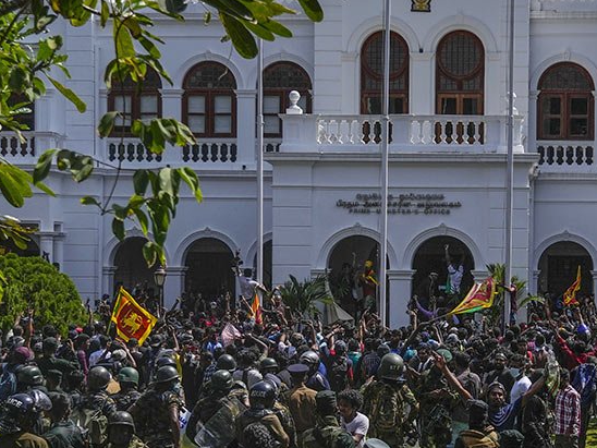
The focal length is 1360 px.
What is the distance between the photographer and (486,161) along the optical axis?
32.0 meters

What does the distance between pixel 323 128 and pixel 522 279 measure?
19.7ft

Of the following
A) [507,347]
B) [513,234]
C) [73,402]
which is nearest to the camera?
[73,402]

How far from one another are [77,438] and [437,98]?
24.7 meters

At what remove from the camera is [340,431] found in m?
10.7

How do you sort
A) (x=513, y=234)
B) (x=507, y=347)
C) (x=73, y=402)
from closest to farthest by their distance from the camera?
1. (x=73, y=402)
2. (x=507, y=347)
3. (x=513, y=234)

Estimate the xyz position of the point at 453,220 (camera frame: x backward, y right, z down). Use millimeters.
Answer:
(-32281, 3685, -82)

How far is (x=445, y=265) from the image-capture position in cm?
3436

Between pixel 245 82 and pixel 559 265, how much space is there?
30.9 ft

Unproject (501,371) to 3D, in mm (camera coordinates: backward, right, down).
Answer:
(-16086, 2419, 1753)

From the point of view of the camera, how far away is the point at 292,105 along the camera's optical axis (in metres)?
32.8

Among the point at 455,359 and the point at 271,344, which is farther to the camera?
the point at 271,344

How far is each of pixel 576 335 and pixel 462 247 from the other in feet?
39.6

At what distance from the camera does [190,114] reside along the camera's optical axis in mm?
36827

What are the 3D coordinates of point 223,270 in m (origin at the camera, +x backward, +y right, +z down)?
(-36.47, -1.94, 1.25)

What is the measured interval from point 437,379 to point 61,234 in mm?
20670

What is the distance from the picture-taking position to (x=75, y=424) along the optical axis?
11.9 m

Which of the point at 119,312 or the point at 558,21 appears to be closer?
the point at 119,312

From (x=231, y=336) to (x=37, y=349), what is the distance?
9.93 ft

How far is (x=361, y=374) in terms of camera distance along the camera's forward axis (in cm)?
1908

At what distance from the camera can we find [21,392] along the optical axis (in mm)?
12081

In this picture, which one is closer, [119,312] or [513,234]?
[119,312]

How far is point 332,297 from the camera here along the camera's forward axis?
31865mm
